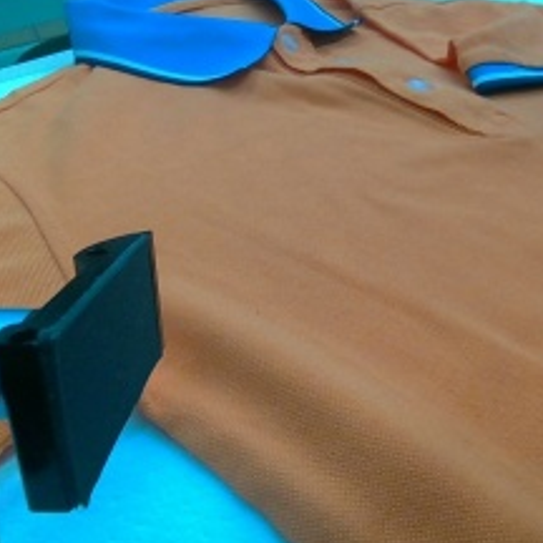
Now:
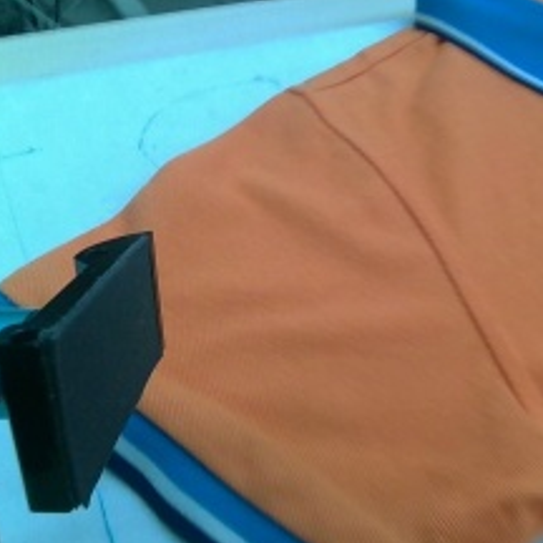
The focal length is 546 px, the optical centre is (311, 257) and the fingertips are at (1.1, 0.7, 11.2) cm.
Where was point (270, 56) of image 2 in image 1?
out of view
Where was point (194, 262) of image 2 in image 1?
out of view
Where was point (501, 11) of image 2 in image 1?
[140, 29]
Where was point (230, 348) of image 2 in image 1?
out of view
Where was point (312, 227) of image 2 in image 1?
out of view
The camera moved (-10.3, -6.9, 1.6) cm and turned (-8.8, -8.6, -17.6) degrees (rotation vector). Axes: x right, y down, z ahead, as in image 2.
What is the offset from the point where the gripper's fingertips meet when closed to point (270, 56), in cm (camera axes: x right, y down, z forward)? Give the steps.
Same point in image 1: out of view, so can't triangulate
Depth by eye ≈ 27.1 cm
Right of the camera = (x - centre x) × depth / focal length = (270 - 311) × 27.1 / 546 = -2.0 cm
Down from the camera = (y - centre y) × depth / focal length = (56 - 257) × 27.1 / 546 = -10.0 cm
From the fingertips = (right, down, depth) - fingertips = (-2.0, -10.0, 27.1) - (1.1, 0.7, 11.2) = (-3.1, -10.7, 15.9) cm
Is that point where the fingertips would close? no
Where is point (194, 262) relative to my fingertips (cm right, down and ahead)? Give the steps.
Same point in image 1: out of view, so can't triangulate
Depth by eye ≈ 17.8 cm
Right of the camera = (x - centre x) × depth / focal length = (194 - 311) × 17.8 / 546 = -3.8 cm
Down from the camera = (y - centre y) × depth / focal length = (262 - 257) × 17.8 / 546 = 0.2 cm
From the fingertips = (right, down, depth) - fingertips = (-3.8, 0.2, 17.8) - (1.1, 0.7, 11.2) = (-4.9, -0.5, 6.6) cm
Is that point where the fingertips would close? no
